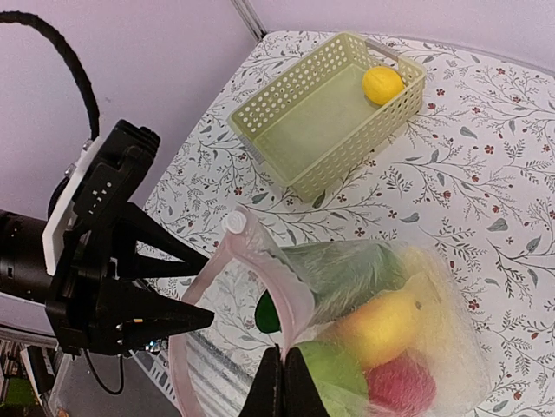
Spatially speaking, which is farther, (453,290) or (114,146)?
(453,290)

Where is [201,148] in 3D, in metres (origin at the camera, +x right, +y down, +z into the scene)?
(-0.173, -0.131, 0.637)

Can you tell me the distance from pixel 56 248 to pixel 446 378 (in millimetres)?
383

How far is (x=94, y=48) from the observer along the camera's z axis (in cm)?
46.5

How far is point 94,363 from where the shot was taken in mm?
522

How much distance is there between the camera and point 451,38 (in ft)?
1.564

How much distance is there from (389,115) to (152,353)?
57.7cm

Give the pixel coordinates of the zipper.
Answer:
(264,272)

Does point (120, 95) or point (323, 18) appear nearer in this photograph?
point (120, 95)

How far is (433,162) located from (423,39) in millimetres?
317

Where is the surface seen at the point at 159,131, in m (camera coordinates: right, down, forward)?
(-0.292, -0.185, 0.671)

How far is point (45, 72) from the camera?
0.404m

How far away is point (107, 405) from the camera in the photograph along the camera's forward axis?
1.519ft

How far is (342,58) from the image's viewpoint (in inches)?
21.16

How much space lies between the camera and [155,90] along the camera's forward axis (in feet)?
2.032

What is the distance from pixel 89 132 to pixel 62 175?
110mm

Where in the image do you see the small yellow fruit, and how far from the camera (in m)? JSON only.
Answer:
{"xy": [381, 84], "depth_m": 0.434}

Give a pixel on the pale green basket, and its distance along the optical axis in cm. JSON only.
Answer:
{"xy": [299, 122], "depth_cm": 54.4}

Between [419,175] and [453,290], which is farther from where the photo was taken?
[419,175]

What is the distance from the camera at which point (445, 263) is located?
13.67 inches
